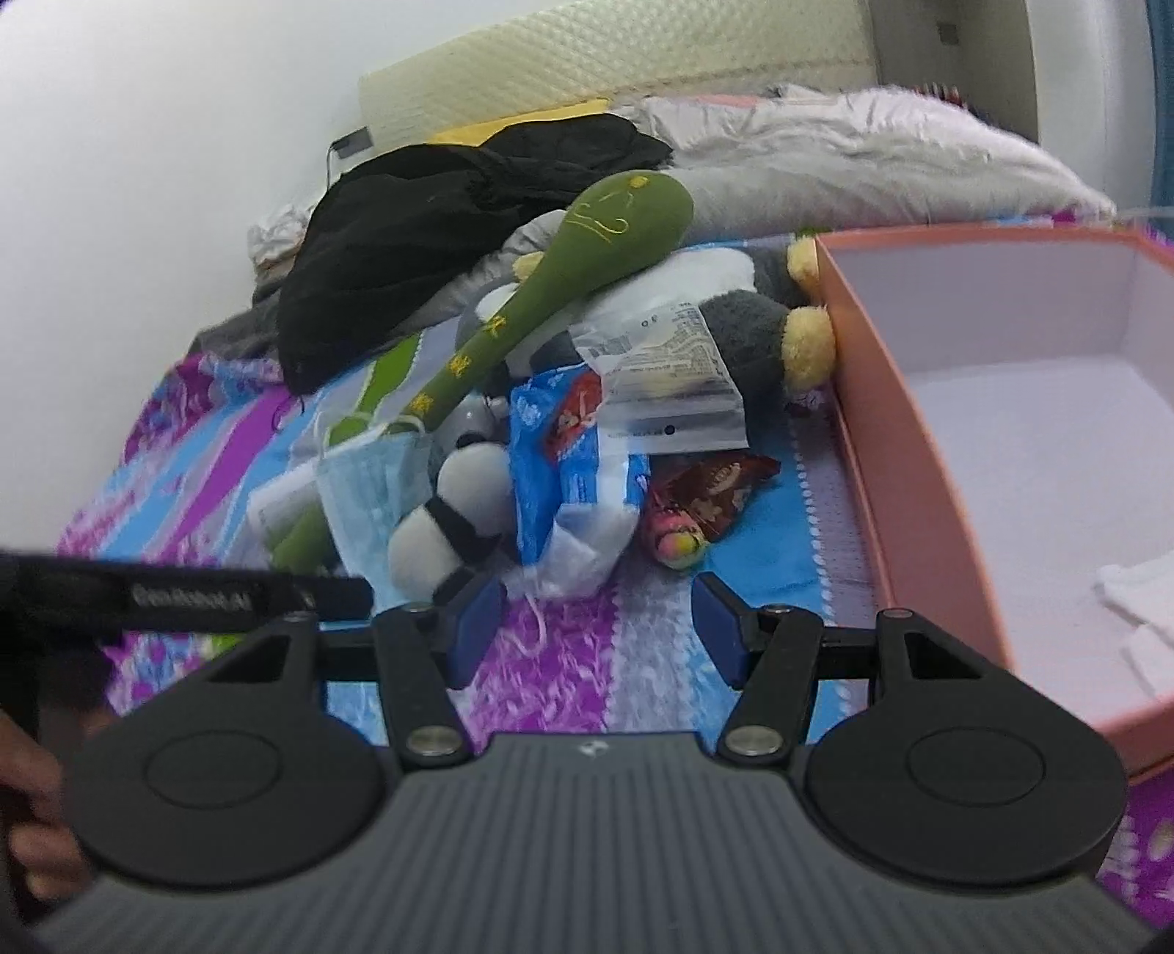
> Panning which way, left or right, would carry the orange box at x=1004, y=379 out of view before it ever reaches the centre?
left
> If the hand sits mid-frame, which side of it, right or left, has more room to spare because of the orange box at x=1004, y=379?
left
